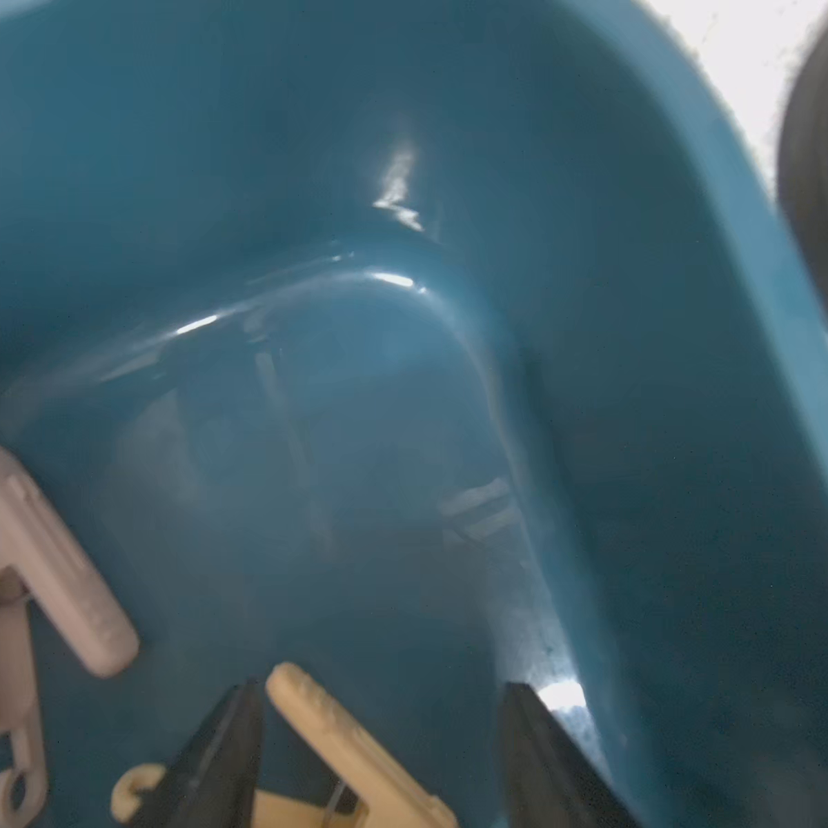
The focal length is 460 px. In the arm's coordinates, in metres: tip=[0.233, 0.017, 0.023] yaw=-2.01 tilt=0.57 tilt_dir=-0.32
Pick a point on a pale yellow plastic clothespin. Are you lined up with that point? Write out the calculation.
Pale yellow plastic clothespin: at (352, 753)
Going straight down, the gripper lands at: (385, 679)
Gap right in the picture ≈ -0.005 m
Gap up in the picture ≈ -0.010 m
Picture right, in the arm's axes = (cos(yaw), sin(yaw)) = (cos(-2.01), sin(-2.01)) = (-0.425, -0.905)
Picture up, in the arm's axes = (-sin(yaw), cos(yaw)) = (0.905, -0.425)
Move = gap right × picture right + gap up × picture up = -0.005 × (-0.425, -0.905) + (-0.010) × (0.905, -0.425) = (-0.007, 0.009) m
New position = tip + move = (0.233, 0.017) + (-0.007, 0.009) = (0.226, 0.026) m
Length of the move = √((-0.007)² + 0.009²) = 0.011 m
Lined up (within 0.02 m)? 0.011 < 0.02, so yes
